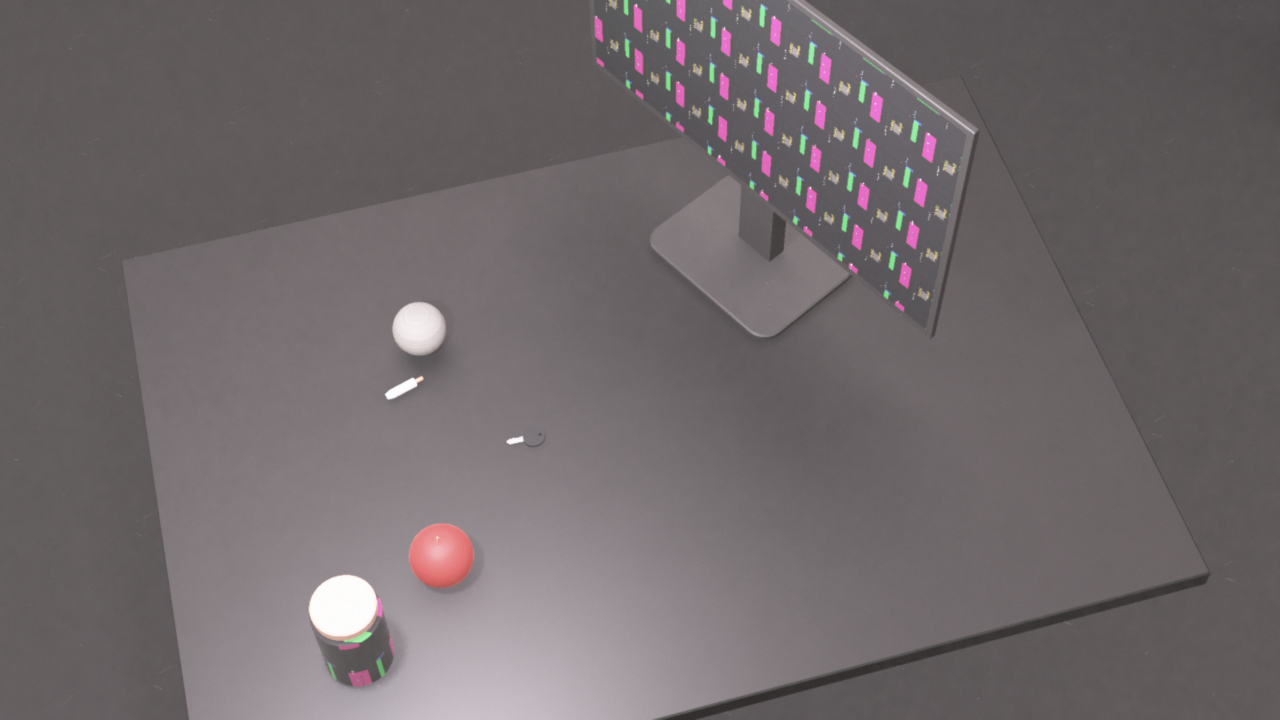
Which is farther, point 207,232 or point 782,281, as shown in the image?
point 207,232

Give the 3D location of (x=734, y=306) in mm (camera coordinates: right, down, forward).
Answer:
(116, -65, 2215)

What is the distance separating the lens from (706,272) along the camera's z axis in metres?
2.243

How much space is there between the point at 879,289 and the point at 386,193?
1613 mm

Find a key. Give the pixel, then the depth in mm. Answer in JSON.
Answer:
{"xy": [530, 437], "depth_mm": 2123}

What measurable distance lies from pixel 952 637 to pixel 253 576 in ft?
2.559

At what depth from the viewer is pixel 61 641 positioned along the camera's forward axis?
295.8 centimetres

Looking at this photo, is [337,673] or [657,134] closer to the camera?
[337,673]

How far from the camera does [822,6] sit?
372.2 cm

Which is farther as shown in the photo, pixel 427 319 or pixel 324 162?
pixel 324 162

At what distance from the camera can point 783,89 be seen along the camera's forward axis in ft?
6.447

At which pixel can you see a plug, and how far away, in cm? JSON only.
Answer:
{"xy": [403, 388], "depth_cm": 215.5}

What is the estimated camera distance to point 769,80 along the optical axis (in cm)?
197.6

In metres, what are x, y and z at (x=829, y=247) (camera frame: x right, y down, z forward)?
(0.219, -0.130, 2.093)

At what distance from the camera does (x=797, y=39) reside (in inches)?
74.24

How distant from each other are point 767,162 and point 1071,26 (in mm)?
1812

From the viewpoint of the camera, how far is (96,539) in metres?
3.061

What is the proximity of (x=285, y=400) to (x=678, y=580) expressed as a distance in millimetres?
525

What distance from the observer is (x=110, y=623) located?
297.5cm
